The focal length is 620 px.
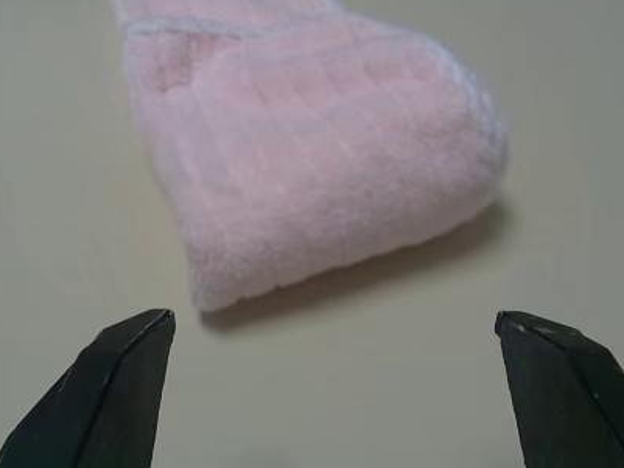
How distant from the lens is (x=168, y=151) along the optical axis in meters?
0.219

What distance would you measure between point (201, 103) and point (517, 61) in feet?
0.597

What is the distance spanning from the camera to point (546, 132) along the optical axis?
0.953 ft

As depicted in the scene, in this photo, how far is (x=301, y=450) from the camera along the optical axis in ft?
0.566

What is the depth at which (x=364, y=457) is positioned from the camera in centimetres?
17.3

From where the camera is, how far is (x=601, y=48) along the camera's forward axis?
1.146ft

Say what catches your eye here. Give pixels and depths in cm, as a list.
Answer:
- towel (308,142): 21.1 cm

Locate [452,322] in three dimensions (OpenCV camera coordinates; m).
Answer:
(0.047, 0.030, 0.210)

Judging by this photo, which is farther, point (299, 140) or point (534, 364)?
point (299, 140)

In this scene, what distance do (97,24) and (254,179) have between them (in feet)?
0.623

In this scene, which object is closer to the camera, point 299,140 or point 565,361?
point 565,361

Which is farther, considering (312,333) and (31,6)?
(31,6)

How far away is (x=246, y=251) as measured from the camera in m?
0.190

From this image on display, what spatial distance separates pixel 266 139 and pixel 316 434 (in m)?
0.101

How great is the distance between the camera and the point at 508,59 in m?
0.333

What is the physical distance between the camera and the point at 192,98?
236mm

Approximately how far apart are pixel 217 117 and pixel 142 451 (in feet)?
0.490

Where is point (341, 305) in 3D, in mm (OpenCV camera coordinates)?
(10, 25, 211)
